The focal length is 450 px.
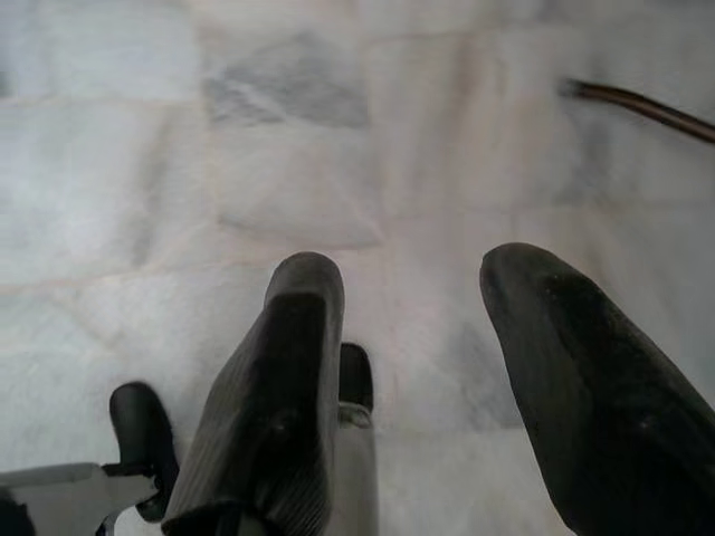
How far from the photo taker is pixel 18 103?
2.222 ft

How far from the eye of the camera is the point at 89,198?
661mm

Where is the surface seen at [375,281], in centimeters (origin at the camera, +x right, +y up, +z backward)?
(2.9, -2.7, -65.1)

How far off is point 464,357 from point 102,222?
22.03 inches

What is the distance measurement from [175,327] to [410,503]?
0.413m

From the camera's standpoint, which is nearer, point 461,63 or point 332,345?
point 332,345

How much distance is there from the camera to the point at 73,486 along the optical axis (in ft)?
1.355

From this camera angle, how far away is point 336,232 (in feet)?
2.153

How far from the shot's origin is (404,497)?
629mm

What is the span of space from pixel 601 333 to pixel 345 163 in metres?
0.623

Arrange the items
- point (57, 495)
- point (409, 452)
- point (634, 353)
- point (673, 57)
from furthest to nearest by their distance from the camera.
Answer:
point (673, 57) → point (409, 452) → point (57, 495) → point (634, 353)

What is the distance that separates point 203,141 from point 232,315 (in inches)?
10.29

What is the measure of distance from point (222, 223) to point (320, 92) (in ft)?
0.801

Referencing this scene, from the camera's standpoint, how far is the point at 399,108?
67.3cm

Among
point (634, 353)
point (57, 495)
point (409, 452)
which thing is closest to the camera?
point (634, 353)

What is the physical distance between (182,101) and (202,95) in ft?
0.102

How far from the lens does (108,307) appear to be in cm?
64.6

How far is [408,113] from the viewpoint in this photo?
672 millimetres

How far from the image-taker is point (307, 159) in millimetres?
665

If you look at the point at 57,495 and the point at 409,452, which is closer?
the point at 57,495

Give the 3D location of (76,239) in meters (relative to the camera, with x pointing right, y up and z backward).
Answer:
(-0.406, 0.035, -0.655)

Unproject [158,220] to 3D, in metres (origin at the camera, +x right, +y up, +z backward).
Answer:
(-0.288, 0.062, -0.657)

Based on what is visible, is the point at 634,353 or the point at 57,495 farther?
the point at 57,495
